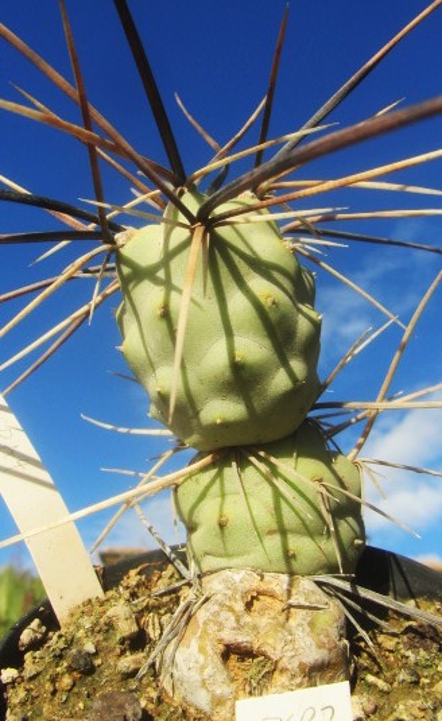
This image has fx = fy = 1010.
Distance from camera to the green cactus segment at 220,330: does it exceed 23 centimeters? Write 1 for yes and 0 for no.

0

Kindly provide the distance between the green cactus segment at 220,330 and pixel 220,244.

1.4 centimeters.

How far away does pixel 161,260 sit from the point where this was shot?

16.9 centimeters.

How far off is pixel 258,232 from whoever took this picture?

17.1 centimeters.

